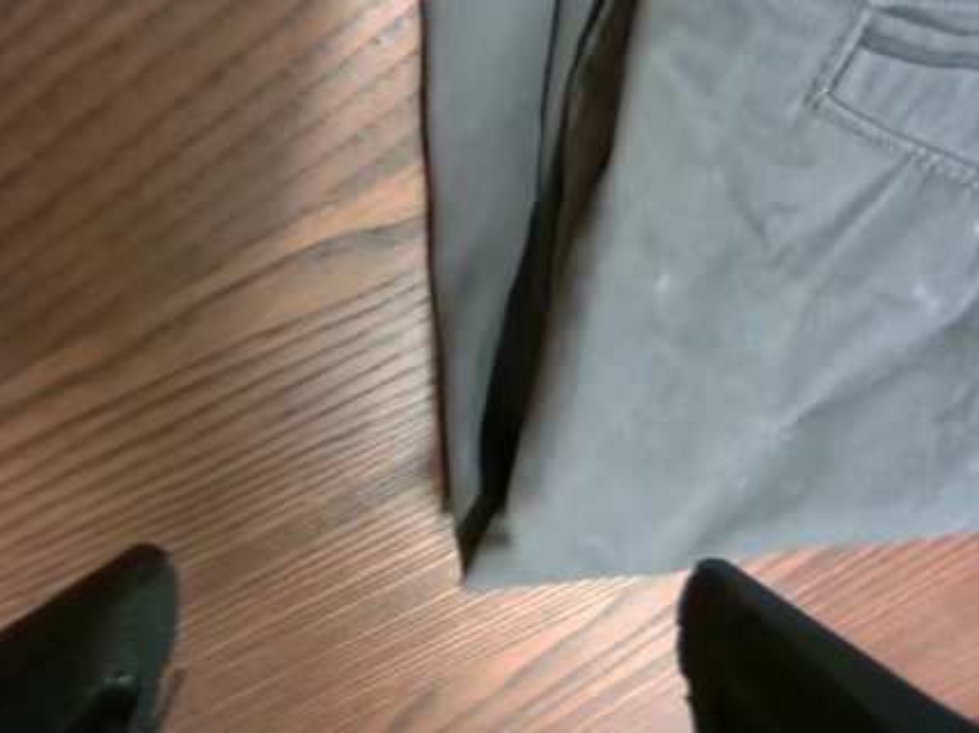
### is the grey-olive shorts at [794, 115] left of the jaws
no

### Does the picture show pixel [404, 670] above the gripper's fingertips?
no

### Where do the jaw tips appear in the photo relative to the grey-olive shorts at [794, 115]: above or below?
below

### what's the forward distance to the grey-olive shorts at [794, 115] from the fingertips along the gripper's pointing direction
about 10.9 centimetres

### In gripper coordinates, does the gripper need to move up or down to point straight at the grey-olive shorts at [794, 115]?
up

